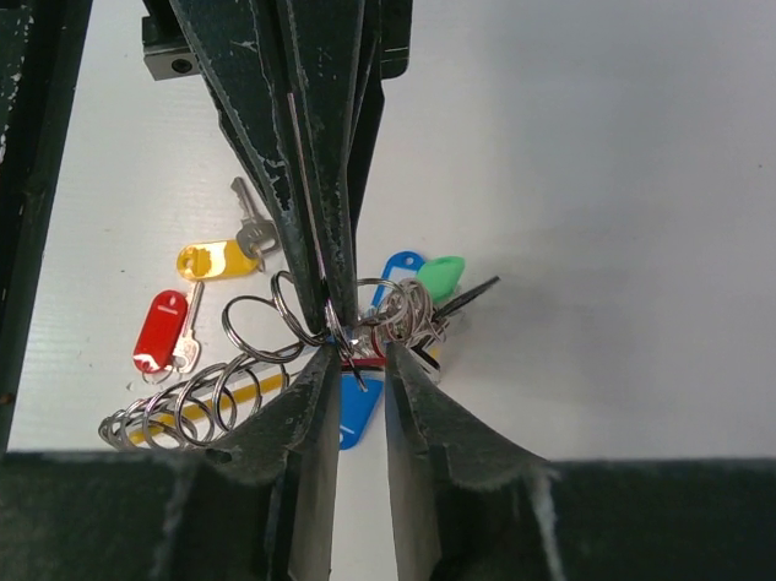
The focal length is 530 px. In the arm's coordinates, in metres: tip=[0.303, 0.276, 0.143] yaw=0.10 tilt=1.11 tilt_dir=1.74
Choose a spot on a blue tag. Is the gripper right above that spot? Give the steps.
Blue tag: at (358, 398)
Spot straight below the gripper: (399, 379)
Gap right in the picture ~ -0.021 m
Gap up in the picture ~ -0.010 m
Picture right, in the arm's axes = (cos(yaw), sin(yaw)) = (cos(0.10), sin(0.10)) = (0.995, 0.100)
Picture up, in the arm's axes = (-sin(yaw), cos(yaw)) = (-0.100, 0.995)
Move = gap right * picture right + gap up * picture up = -0.021 * (0.995, 0.100) + (-0.010) * (-0.100, 0.995) = (-0.020, -0.012) m
Target = tip + move = (0.303, 0.276) + (-0.020, -0.012) = (0.283, 0.264) m
Length of the move = sqrt((-0.020)**2 + (-0.012)**2) = 0.023 m
Lined up (within 0.02 m)? 0.023 >= 0.02, so no
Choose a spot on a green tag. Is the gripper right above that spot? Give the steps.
Green tag: at (441, 270)
Spot straight below the gripper: (399, 379)
Gap right in the picture ~ 0.024 m
Gap up in the picture ~ 0.058 m
Picture right, in the arm's axes = (cos(yaw), sin(yaw)) = (cos(0.10), sin(0.10)) = (0.995, 0.100)
Picture up, in the arm's axes = (-sin(yaw), cos(yaw)) = (-0.100, 0.995)
Move = gap right * picture right + gap up * picture up = 0.024 * (0.995, 0.100) + 0.058 * (-0.100, 0.995) = (0.018, 0.060) m
Target = tip + move = (0.303, 0.276) + (0.018, 0.060) = (0.321, 0.336) m
Length of the move = sqrt(0.018**2 + 0.060**2) = 0.063 m
Lined up (within 0.02 m)? 0.063 >= 0.02, so no
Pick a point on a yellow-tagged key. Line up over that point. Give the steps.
Yellow-tagged key: at (210, 260)
Spot straight below the gripper: (399, 379)
Gap right in the picture ~ -0.108 m
Gap up in the picture ~ 0.069 m
Picture right, in the arm's axes = (cos(yaw), sin(yaw)) = (cos(0.10), sin(0.10)) = (0.995, 0.100)
Picture up, in the arm's axes = (-sin(yaw), cos(yaw)) = (-0.100, 0.995)
Move = gap right * picture right + gap up * picture up = -0.108 * (0.995, 0.100) + 0.069 * (-0.100, 0.995) = (-0.114, 0.058) m
Target = tip + move = (0.303, 0.276) + (-0.114, 0.058) = (0.189, 0.334) m
Length of the move = sqrt((-0.114)**2 + 0.058**2) = 0.128 m
Lined up before moving (within 0.02 m)? 0.128 >= 0.02, so no
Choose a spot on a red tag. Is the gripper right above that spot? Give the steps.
Red tag: at (167, 313)
Spot straight below the gripper: (399, 379)
Gap right in the picture ~ -0.132 m
Gap up in the picture ~ 0.038 m
Picture right, in the arm's axes = (cos(yaw), sin(yaw)) = (cos(0.10), sin(0.10)) = (0.995, 0.100)
Picture up, in the arm's axes = (-sin(yaw), cos(yaw)) = (-0.100, 0.995)
Move = gap right * picture right + gap up * picture up = -0.132 * (0.995, 0.100) + 0.038 * (-0.100, 0.995) = (-0.135, 0.025) m
Target = tip + move = (0.303, 0.276) + (-0.135, 0.025) = (0.168, 0.301) m
Length of the move = sqrt((-0.135)**2 + 0.025**2) = 0.137 m
Lined up (within 0.02 m)? 0.137 >= 0.02, so no
